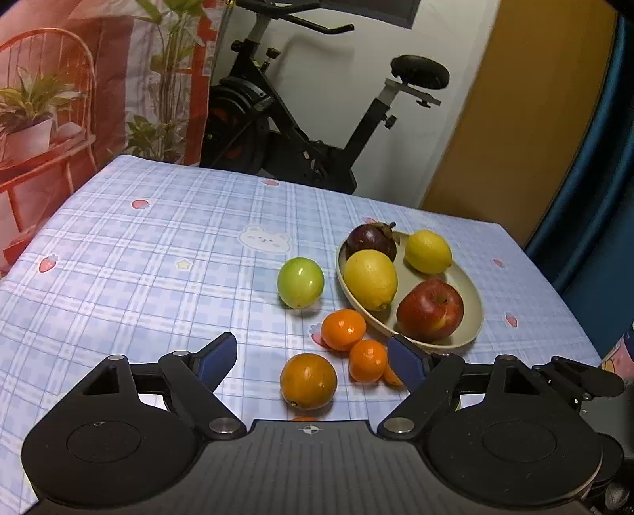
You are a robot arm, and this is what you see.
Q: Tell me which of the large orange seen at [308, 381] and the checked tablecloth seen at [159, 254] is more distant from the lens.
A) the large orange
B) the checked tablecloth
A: B
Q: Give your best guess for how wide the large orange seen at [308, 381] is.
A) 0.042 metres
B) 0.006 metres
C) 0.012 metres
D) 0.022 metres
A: A
